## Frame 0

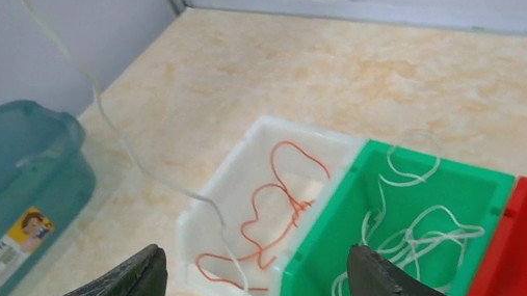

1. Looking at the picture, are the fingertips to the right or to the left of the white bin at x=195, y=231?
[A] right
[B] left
A
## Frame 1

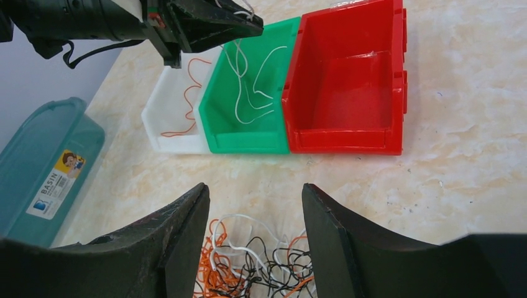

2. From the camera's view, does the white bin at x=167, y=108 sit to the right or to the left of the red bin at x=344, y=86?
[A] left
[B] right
A
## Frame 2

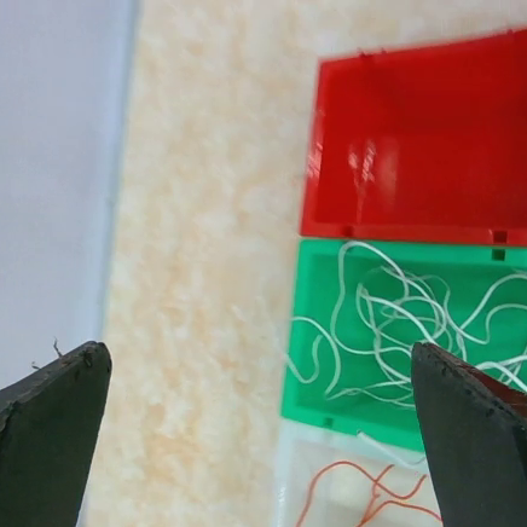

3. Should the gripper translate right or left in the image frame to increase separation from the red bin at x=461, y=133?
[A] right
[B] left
B
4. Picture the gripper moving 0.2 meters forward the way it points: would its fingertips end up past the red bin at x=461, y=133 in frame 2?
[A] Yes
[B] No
B
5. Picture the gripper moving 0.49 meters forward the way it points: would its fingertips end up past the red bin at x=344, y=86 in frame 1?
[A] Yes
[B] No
A
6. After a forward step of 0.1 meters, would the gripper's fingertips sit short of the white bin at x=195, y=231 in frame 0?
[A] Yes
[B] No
A
